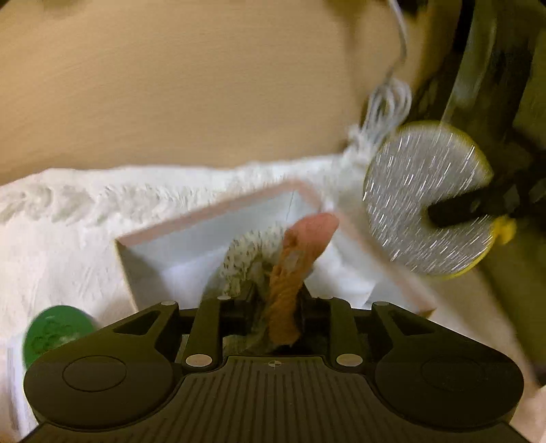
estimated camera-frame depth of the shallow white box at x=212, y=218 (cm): 23
